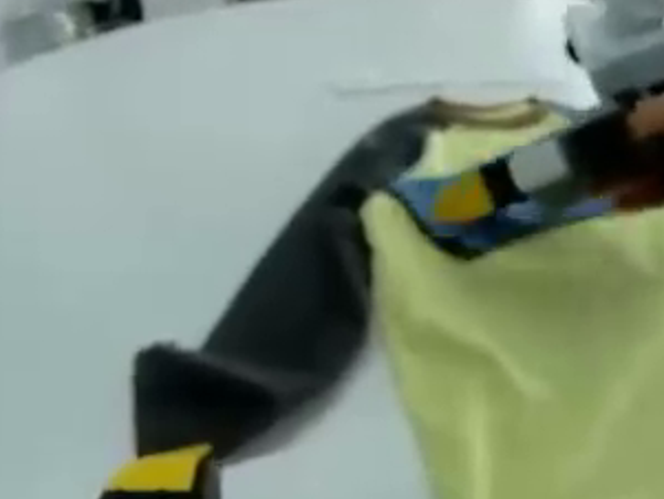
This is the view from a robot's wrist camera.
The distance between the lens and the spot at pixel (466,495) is 18.9cm.
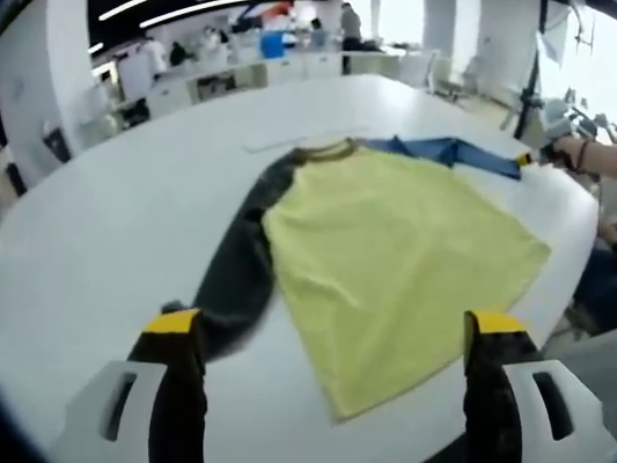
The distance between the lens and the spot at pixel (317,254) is 29.2cm.
